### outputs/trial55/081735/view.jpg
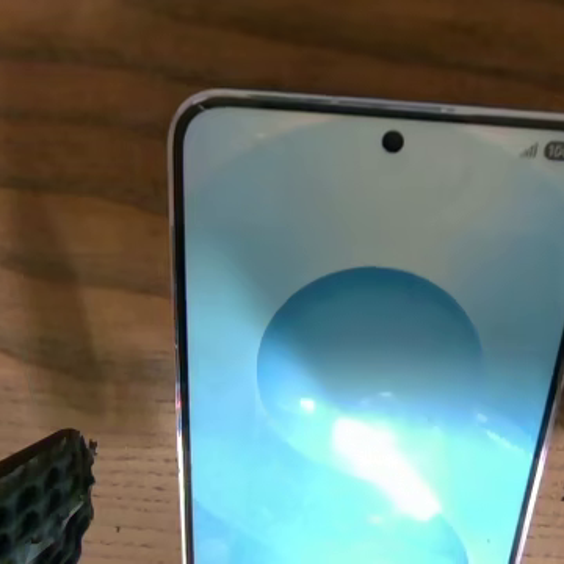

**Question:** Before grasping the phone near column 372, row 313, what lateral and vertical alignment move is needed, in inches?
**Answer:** 0.3 inches right and 1.1 inches up.

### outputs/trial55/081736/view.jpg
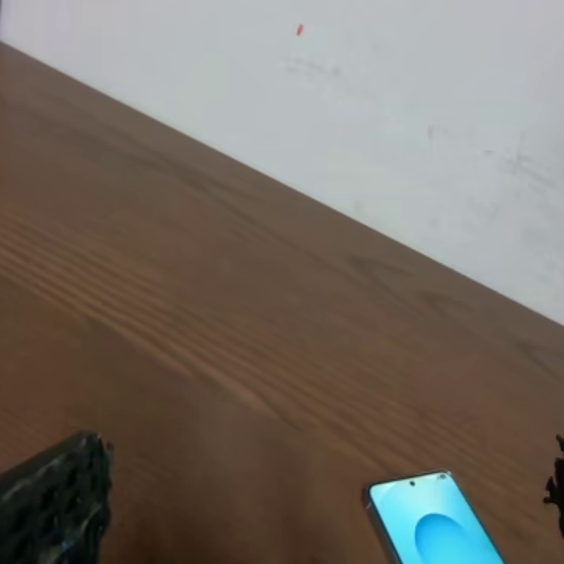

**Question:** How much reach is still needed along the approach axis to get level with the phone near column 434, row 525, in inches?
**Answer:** 5.1 inches.

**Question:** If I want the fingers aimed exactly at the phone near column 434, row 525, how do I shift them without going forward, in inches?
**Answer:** 2.4 inches right and 7.2 inches down.

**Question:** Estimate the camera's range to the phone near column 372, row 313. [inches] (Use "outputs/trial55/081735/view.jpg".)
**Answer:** 3.6 inches.

